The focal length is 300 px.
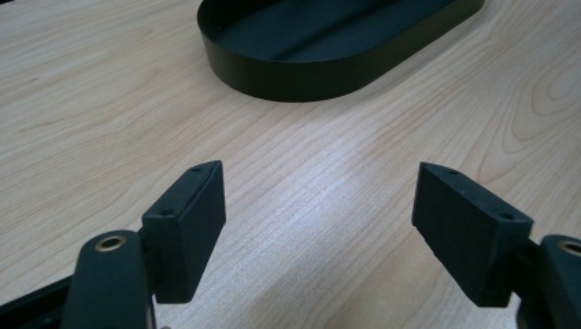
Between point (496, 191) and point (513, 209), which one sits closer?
point (513, 209)

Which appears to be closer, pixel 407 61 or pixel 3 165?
pixel 3 165

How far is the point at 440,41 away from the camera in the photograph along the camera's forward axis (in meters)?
0.240

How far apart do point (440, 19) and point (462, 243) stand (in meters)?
0.212

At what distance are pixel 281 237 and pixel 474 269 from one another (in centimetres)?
8.6

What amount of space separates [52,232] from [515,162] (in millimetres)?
247

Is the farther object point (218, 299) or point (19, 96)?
point (19, 96)

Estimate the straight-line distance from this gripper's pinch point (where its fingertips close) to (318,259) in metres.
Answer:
0.041

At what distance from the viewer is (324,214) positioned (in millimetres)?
149

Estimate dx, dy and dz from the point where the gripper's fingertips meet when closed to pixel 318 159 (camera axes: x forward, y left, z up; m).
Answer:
(0.057, -0.006, 0.010)

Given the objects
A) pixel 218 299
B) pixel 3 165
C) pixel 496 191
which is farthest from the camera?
pixel 3 165

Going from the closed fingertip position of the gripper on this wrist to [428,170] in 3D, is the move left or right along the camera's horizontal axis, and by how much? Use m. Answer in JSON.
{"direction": "right", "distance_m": 0.032}

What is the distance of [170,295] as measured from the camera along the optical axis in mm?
72

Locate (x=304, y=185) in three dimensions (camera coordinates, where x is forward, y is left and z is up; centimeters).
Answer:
(16.0, -0.8, -1.1)

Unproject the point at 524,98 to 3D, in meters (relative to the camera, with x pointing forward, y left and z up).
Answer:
(0.195, -0.155, 0.044)

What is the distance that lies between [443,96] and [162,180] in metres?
0.186

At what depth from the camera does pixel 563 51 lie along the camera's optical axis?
0.226 meters

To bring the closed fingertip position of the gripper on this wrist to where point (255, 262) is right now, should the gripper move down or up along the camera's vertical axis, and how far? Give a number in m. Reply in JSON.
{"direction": "down", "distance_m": 0.037}

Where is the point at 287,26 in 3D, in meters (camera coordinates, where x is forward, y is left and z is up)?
(0.258, 0.003, 0.120)

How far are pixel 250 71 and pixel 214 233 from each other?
0.422ft

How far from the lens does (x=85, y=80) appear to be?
0.746 feet

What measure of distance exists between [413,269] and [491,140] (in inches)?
3.87

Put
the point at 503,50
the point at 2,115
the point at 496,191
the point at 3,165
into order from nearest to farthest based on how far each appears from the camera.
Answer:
the point at 496,191 → the point at 3,165 → the point at 2,115 → the point at 503,50

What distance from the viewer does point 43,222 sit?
15.2 centimetres

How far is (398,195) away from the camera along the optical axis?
0.153m

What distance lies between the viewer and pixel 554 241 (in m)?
0.062

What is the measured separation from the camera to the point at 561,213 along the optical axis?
0.144 metres
